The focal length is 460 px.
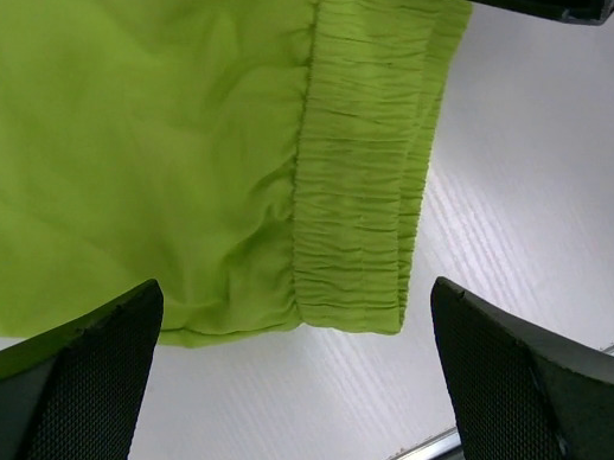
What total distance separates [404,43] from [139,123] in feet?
0.426

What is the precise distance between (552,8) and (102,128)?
197mm

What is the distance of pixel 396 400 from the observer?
0.264 m

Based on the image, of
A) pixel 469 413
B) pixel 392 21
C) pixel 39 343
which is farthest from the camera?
pixel 392 21

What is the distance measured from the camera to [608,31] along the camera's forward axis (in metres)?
0.254

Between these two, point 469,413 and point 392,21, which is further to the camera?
point 392,21

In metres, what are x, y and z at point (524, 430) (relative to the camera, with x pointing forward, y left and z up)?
(0.090, -0.042, -0.039)

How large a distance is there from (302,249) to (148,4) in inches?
5.15

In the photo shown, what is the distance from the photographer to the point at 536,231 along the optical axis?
0.852ft

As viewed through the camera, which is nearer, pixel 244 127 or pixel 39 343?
pixel 39 343

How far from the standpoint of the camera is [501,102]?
25.4cm

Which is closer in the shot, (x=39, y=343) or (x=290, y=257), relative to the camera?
(x=39, y=343)

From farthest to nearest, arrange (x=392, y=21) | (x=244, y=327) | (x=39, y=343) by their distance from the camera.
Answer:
(x=244, y=327) > (x=392, y=21) > (x=39, y=343)

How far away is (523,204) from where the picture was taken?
0.848ft

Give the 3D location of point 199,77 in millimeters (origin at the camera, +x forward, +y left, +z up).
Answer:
(216, 51, 71)

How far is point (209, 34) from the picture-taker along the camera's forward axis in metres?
0.207

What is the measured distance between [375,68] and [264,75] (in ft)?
0.156

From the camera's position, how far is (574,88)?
0.837 ft

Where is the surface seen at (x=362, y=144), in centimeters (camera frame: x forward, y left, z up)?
(19.4, -2.2, 3.6)

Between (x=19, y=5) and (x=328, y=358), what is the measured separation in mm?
237

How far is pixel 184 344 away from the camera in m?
0.249

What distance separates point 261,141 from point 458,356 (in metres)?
0.123

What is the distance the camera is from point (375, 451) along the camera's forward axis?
0.873ft
